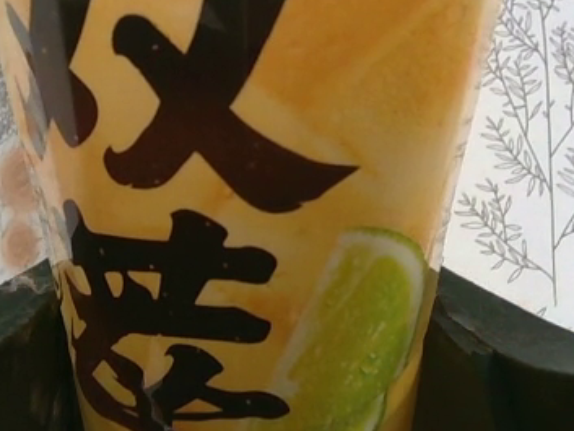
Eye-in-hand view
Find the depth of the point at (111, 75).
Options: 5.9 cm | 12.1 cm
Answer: 5.9 cm
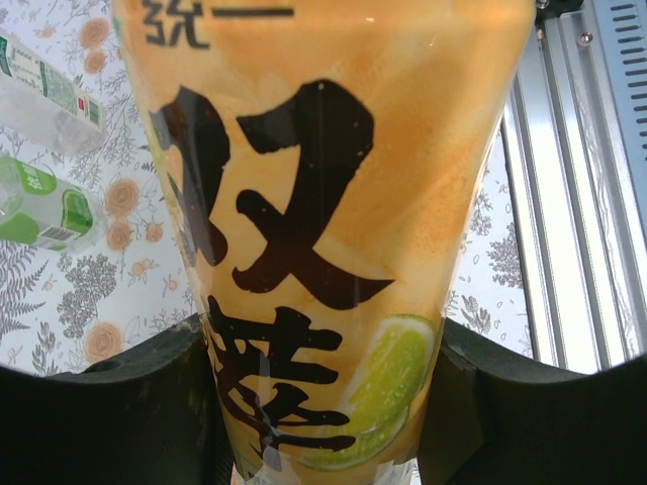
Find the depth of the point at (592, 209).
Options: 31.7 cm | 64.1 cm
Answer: 31.7 cm
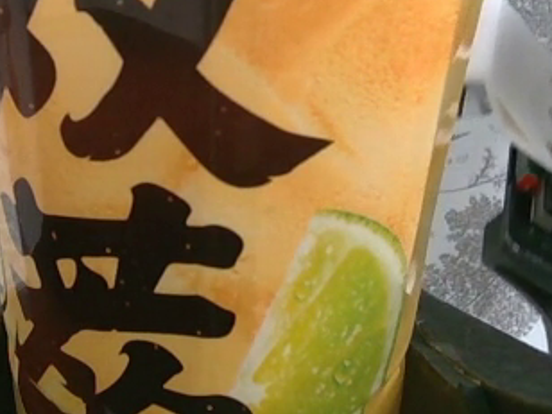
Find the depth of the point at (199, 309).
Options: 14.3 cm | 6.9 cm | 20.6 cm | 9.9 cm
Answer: 6.9 cm
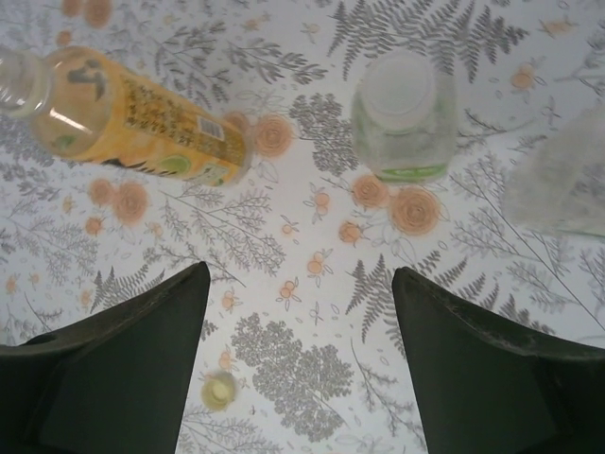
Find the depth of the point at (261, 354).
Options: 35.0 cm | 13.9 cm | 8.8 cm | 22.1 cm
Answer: 35.0 cm
